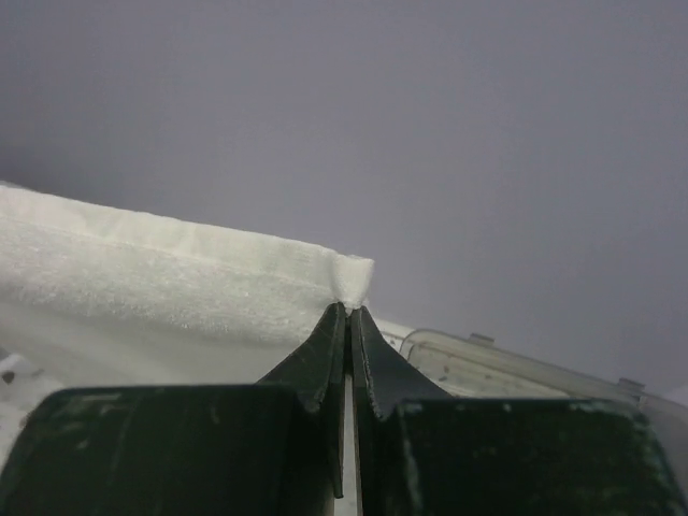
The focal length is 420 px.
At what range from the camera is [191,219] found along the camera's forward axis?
659 mm

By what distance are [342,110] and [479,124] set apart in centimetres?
14.0

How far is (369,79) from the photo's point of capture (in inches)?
15.94

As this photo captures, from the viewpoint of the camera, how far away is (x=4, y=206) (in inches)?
6.55

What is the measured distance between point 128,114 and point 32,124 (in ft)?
0.62

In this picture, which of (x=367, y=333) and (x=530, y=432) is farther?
(x=367, y=333)

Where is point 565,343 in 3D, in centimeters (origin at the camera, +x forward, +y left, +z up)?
(61.5, -31.2, -11.5)

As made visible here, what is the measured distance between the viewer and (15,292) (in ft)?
0.60

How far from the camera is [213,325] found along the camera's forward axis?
0.548ft

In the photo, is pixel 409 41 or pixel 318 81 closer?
pixel 409 41

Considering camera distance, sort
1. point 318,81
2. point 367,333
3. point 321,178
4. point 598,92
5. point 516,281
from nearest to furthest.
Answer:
1. point 367,333
2. point 598,92
3. point 318,81
4. point 321,178
5. point 516,281

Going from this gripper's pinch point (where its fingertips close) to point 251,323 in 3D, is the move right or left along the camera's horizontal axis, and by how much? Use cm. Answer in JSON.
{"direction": "left", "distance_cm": 3.7}

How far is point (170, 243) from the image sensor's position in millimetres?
159

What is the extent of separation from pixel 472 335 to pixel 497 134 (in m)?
0.33

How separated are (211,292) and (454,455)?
144mm

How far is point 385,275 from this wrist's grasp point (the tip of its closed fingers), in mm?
475

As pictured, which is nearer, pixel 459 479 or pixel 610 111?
pixel 459 479

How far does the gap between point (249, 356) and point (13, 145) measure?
0.72 meters

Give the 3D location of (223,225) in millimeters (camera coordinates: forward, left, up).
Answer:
(647, 198, 60)

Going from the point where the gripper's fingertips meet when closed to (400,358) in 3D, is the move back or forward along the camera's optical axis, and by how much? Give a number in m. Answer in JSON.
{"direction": "back", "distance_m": 0.054}

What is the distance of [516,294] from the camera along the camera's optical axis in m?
0.57

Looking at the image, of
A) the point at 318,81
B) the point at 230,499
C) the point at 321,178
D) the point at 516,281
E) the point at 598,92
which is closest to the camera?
the point at 230,499

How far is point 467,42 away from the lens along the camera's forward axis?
35.5 centimetres

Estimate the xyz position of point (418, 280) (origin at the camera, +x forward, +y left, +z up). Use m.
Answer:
(0.609, -0.095, -0.022)

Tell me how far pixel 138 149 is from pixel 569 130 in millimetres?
530

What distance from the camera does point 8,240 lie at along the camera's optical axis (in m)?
0.17

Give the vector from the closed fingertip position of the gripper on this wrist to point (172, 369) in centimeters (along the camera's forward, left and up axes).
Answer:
(4.5, 8.2, -3.1)
